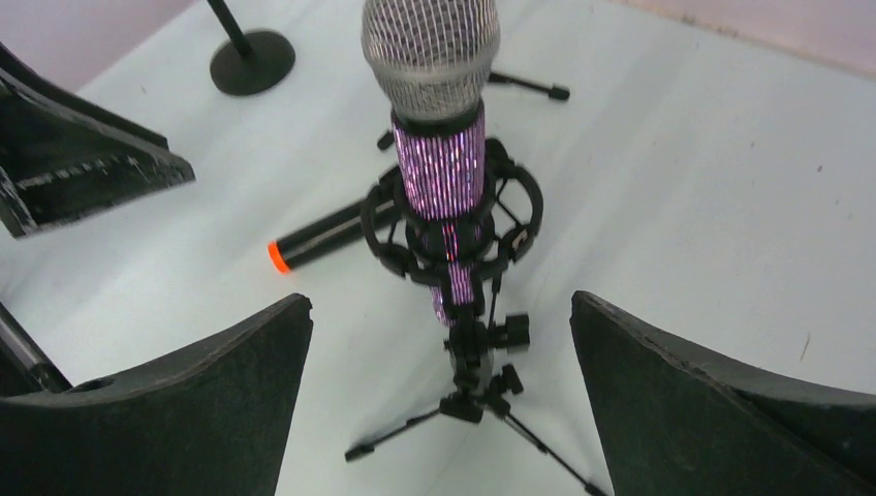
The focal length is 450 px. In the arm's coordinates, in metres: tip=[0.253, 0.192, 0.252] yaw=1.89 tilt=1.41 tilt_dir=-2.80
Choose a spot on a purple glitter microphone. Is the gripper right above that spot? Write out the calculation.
Purple glitter microphone: pixel (430, 38)
Spot straight below the gripper: (454, 344)
Offset right in the picture ≈ 0.002 m
Offset up in the picture ≈ 0.071 m
Picture right, in the arm's axes = (cos(yaw), sin(yaw)) = (cos(1.89), sin(1.89)) = (-0.314, 0.949)
Picture up, in the arm's axes = (-sin(yaw), cos(yaw)) = (-0.949, -0.314)
Move = offset right × picture right + offset up × picture up = 0.002 × (-0.314, 0.949) + 0.071 × (-0.949, -0.314) = (-0.068, -0.020) m
Goal = tip + move = (0.253, 0.192) + (-0.068, -0.020) = (0.185, 0.172) m
Distance to move = √((-0.068)² + (-0.020)²) = 0.071 m
Lined up (within 0.02 m)? 0.071 ≥ 0.02, so no
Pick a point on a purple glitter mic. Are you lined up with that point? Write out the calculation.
Purple glitter mic: pixel (442, 159)
Spot straight below the gripper: (454, 344)
Offset right in the picture ≈ 0.000 m
Offset up in the picture ≈ 0.065 m
Picture right, in the arm's axes = (cos(yaw), sin(yaw)) = (cos(1.89), sin(1.89)) = (-0.314, 0.949)
Picture up, in the arm's axes = (-sin(yaw), cos(yaw)) = (-0.949, -0.314)
Move = offset right × picture right + offset up × picture up = 0.000 × (-0.314, 0.949) + 0.065 × (-0.949, -0.314) = (-0.062, -0.020) m
Goal = tip + move = (0.253, 0.192) + (-0.062, -0.020) = (0.191, 0.172) m
Distance to move = √((-0.062)² + (-0.020)²) = 0.065 m
Lined up (within 0.02 m)? 0.065 ≥ 0.02, so no
